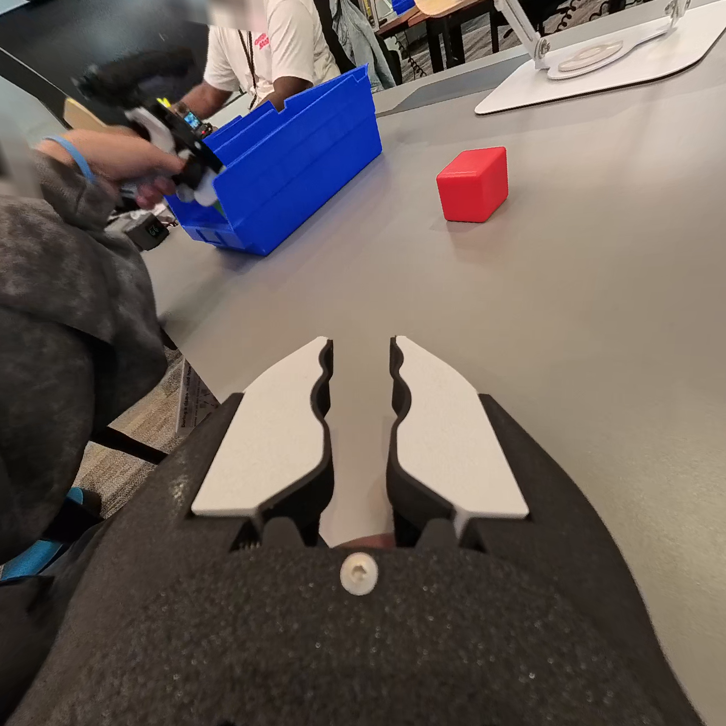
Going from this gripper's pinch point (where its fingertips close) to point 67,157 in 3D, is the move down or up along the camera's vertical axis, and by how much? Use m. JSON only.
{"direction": "up", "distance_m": 0.191}

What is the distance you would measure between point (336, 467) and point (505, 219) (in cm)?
23.7

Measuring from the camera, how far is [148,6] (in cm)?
269.7

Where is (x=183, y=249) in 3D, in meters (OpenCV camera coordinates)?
(-0.359, -0.227, 0.609)

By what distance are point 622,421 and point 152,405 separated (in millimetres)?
2018

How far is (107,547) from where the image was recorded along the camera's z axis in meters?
0.056

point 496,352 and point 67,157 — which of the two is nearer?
point 496,352

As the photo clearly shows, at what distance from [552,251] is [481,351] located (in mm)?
96

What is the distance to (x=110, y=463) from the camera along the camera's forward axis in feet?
4.928

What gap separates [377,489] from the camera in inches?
6.22

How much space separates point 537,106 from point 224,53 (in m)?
1.533

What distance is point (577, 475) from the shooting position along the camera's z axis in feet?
0.420

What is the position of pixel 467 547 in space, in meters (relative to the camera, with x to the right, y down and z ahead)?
(0.022, 0.039, 0.065)

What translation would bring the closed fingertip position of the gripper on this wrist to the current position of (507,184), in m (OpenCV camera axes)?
(0.125, -0.143, 0.118)

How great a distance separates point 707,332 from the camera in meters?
0.141

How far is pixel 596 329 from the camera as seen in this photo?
16.3 cm

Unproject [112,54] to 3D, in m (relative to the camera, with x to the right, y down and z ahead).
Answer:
(-2.196, -2.699, 2.666)

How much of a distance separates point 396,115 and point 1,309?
646 mm

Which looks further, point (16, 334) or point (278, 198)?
point (278, 198)

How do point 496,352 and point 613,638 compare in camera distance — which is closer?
point 613,638

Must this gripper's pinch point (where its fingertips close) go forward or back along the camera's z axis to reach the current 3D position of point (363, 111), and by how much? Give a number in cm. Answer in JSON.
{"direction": "forward", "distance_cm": 28.7}

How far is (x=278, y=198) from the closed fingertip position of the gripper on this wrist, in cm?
33.3

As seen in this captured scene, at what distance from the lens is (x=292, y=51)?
104.6 centimetres

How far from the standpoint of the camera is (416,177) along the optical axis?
0.377 metres

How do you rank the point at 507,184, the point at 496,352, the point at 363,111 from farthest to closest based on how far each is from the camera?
1. the point at 363,111
2. the point at 507,184
3. the point at 496,352

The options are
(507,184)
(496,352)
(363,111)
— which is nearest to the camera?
(496,352)

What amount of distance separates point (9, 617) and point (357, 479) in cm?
27.5
